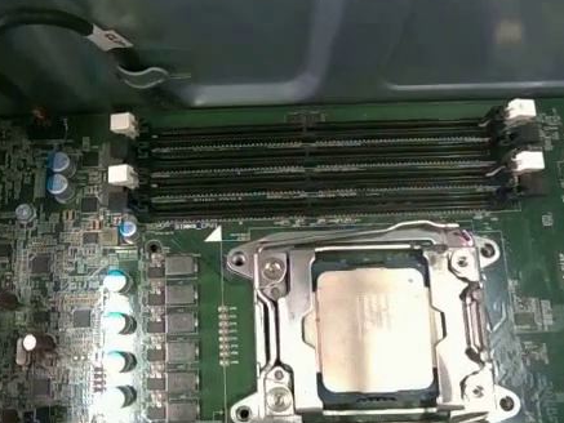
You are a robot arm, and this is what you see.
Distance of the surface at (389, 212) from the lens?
0.202 m.
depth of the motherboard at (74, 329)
0.184 m.
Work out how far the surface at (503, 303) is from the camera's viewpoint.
0.195 m.
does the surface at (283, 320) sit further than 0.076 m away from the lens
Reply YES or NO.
YES.
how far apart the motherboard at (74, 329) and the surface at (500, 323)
0.160 m.
